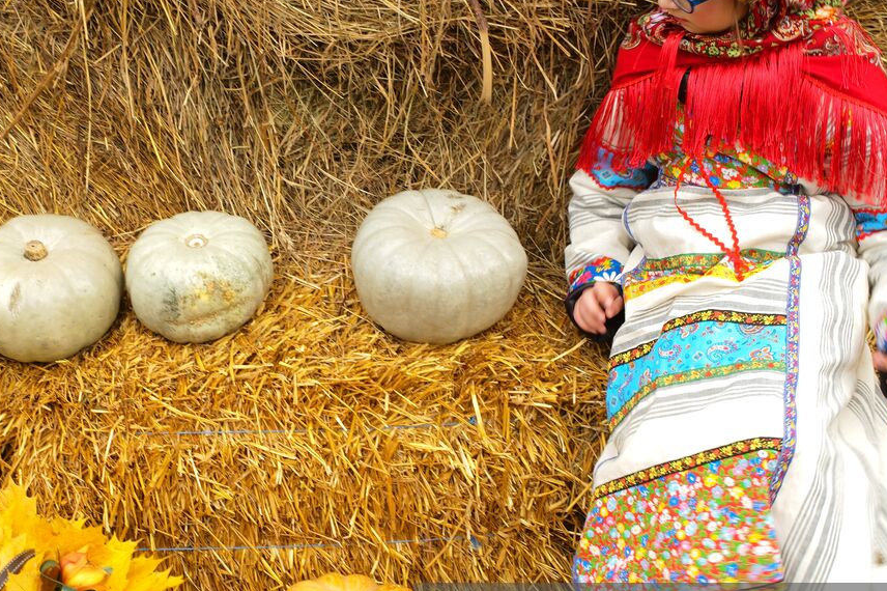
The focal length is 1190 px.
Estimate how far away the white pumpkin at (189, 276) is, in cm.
267.2
